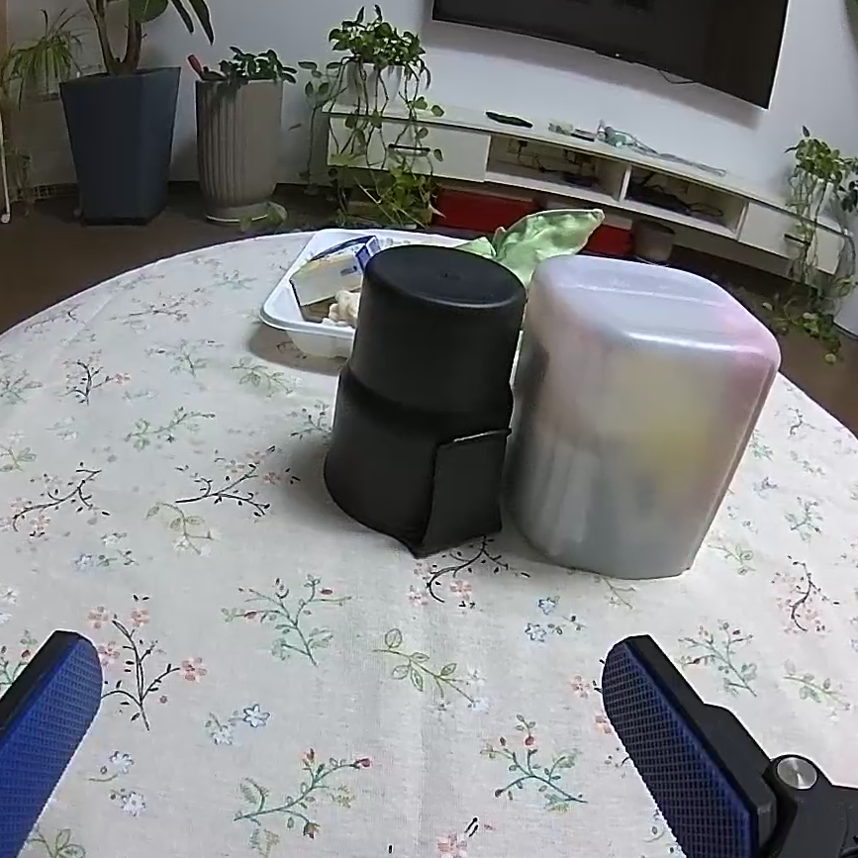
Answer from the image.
(1) How wide is the black cylindrical container, for grasping purposes? Reply in plain English.
Solution: Edge to edge, the black cylindrical container spans 7.5 centimetres.
(2) From the camera, how far is the black cylindrical container? Reply in plain English.
Solution: The camera is separated from the black cylindrical container by 23.8 centimetres.
(3) Which sits in front relative to the camera, the frosted plastic box or the white tray? Reply in plain English.
Solution: Of the two, the frosted plastic box and the white tray, the one nearest the camera is the frosted plastic box.
(4) Quick check: how far is the round floral table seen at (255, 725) from the black cylindrical container seen at (433, 389)? Reply in plain English.
Solution: The straight-line distance between the round floral table and the black cylindrical container is 14.5 centimetres.
